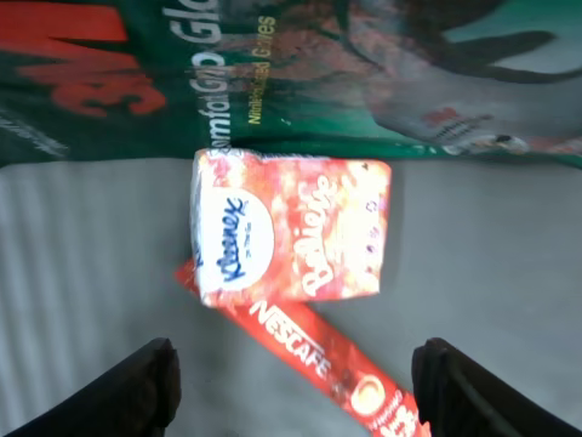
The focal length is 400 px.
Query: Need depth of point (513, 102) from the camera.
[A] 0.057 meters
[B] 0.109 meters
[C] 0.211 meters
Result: B
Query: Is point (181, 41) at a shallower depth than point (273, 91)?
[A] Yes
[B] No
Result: A
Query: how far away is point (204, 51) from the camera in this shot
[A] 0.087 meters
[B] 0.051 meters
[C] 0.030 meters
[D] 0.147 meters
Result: A
